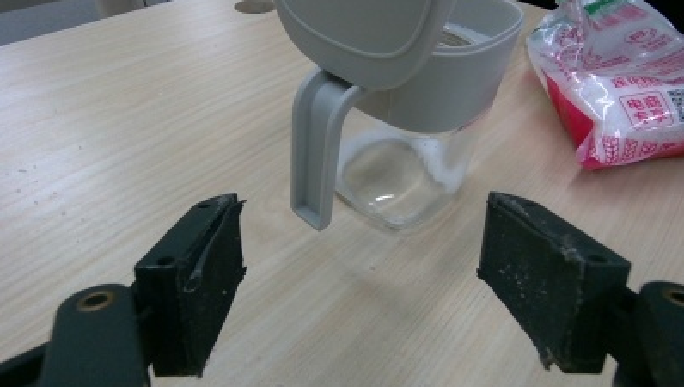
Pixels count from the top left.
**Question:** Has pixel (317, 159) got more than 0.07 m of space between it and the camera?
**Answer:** yes

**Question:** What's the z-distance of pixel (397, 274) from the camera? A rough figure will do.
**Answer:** ~0.19 m

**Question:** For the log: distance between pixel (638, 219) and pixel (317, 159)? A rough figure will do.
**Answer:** ~0.20 m

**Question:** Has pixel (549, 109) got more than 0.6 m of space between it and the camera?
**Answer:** no

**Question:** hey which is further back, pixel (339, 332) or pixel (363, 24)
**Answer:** pixel (339, 332)

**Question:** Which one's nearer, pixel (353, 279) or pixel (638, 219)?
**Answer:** pixel (353, 279)

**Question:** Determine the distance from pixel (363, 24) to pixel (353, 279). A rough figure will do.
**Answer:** ~0.12 m

